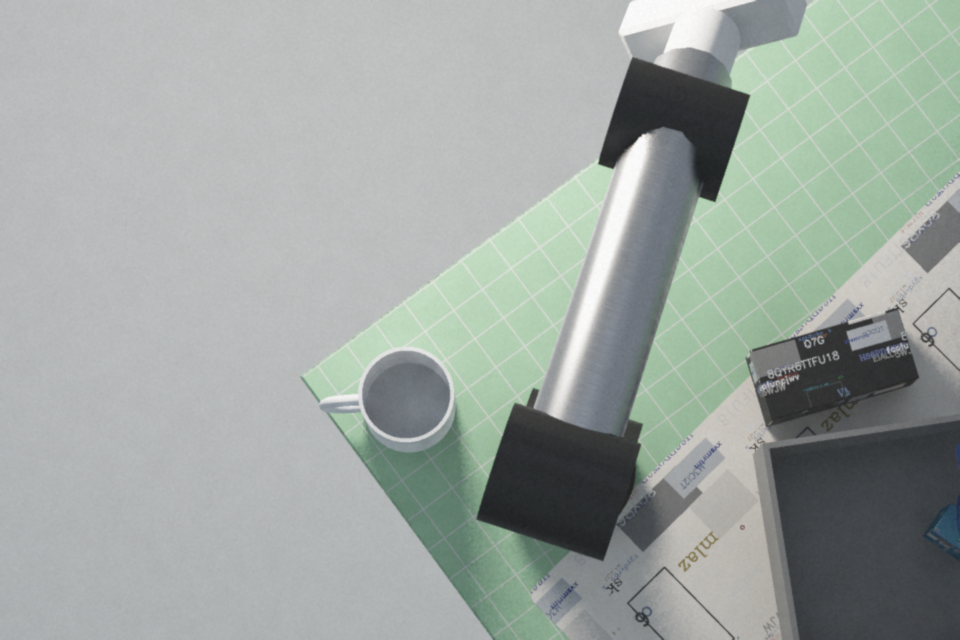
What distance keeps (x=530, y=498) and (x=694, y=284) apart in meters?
0.678

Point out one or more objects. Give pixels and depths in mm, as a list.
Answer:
- box [832, 367]: 3223 mm

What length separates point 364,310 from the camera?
424.7 cm

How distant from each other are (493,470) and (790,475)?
674mm

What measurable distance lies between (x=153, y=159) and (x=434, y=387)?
3.492 feet

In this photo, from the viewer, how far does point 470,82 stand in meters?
4.279

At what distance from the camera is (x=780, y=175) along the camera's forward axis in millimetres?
3318

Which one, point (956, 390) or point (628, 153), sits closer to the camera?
point (628, 153)

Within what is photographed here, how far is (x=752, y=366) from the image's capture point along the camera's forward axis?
3254 mm

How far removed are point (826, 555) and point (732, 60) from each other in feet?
1.691

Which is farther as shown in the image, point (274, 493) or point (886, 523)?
point (274, 493)

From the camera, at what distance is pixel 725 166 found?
287.8cm

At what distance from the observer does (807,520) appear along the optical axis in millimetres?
3277

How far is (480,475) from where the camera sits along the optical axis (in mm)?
3287

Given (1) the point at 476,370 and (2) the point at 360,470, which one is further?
(2) the point at 360,470

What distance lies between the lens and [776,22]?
301.5cm

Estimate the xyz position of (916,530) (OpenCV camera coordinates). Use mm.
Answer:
(391, 189, 3275)

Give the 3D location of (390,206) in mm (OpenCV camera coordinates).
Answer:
(-104, -132, 4262)
